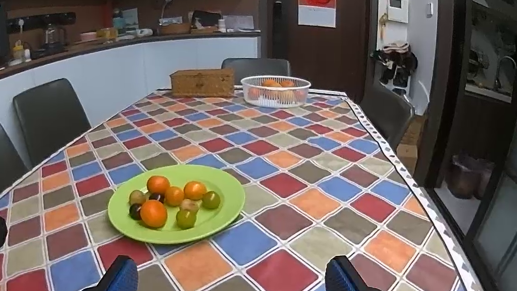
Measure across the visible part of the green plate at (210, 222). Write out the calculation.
Real size ≈ 21.7 cm
Edges: (108, 215), (244, 193)
Size in the image = sqrt((244 - 108)^2 + (215 - 193)^2) = 138 px
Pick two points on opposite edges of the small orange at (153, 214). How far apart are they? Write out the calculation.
Real size ≈ 4.1 cm
Edges: (151, 200), (155, 228)
Size in the image = sqrt((155 - 151)^2 + (228 - 200)^2) = 28 px
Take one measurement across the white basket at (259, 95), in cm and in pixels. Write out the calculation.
Real size ≈ 23.2 cm
Edges: (243, 90), (308, 93)
Size in the image = sqrt((308 - 243)^2 + (93 - 90)^2) = 65 px
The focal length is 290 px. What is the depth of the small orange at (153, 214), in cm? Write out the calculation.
Distance from the camera = focal length * real size / size in the image = 290 * 4.1 / 28 = 42.5 cm
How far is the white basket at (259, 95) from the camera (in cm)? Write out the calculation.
Distance from the camera = focal length * real size / size in the image = 290 * 23.2 / 65 = 103.5 cm
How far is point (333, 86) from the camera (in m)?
2.413
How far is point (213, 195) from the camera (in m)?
0.445
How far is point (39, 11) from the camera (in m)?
1.339
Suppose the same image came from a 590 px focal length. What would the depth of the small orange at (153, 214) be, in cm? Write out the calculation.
Distance from the camera = focal length * real size / size in the image = 590 * 4.1 / 28 = 86.4 cm
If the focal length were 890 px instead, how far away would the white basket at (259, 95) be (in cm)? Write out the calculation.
Distance from the camera = focal length * real size / size in the image = 890 * 23.2 / 65 = 317.7 cm
